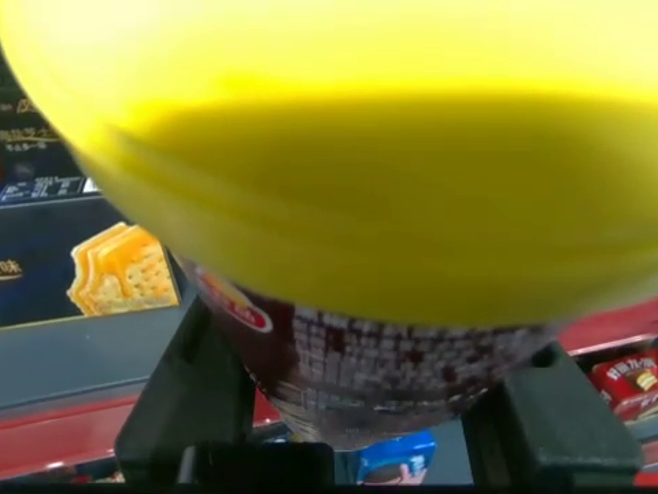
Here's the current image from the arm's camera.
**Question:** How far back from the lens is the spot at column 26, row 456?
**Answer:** The z-distance from the camera to the spot at column 26, row 456 is 27.2 cm.

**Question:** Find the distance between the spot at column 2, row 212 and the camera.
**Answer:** The spot at column 2, row 212 sits 25.5 cm from the camera.

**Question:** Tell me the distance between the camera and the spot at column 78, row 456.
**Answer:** The spot at column 78, row 456 is at a depth of 28.0 cm.

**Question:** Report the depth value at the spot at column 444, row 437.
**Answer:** The camera is separated from the spot at column 444, row 437 by 68.1 cm.

